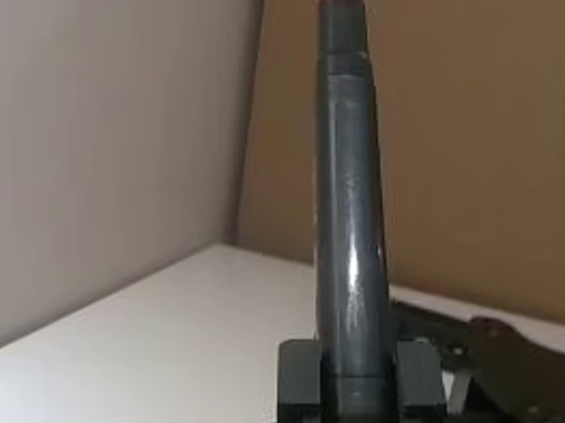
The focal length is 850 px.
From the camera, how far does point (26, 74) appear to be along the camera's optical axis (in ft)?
1.774

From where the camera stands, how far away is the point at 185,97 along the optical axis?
740mm

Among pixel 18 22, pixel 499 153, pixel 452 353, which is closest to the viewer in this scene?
pixel 452 353

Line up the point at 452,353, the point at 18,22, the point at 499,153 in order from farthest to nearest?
the point at 499,153 > the point at 18,22 > the point at 452,353

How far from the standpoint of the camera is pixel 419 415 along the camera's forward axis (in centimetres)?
15.8

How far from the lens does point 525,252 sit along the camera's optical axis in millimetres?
740

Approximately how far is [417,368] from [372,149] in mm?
55

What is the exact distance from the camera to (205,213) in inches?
32.79

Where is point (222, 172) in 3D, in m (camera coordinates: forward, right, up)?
(0.849, -0.059, 0.039)

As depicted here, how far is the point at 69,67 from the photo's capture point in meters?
0.578

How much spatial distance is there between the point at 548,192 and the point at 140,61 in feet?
1.181

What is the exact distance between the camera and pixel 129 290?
69.0 cm

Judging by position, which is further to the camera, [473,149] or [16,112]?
[473,149]

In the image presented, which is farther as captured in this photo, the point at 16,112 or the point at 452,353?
the point at 16,112

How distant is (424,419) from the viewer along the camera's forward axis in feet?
0.517

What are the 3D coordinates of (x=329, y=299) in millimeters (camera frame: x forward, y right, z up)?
(177, 10, -18)

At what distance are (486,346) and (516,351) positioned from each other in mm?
11

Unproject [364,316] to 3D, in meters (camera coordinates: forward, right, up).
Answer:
(0.174, 0.017, -0.022)

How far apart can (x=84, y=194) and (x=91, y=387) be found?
6.41 inches

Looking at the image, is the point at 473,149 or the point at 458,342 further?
the point at 473,149

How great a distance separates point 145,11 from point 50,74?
0.379 feet

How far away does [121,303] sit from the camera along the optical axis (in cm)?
66.2

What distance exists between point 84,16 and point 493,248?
0.402 meters
